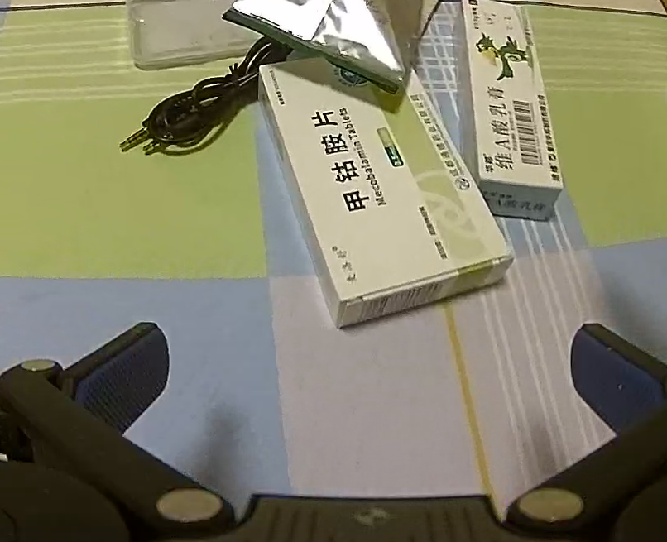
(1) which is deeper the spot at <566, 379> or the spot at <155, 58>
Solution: The spot at <155, 58> lies farther out.
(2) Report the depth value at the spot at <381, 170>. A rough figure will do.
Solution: The depth is 248 millimeters.
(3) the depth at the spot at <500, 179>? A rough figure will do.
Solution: That's 251 millimeters.
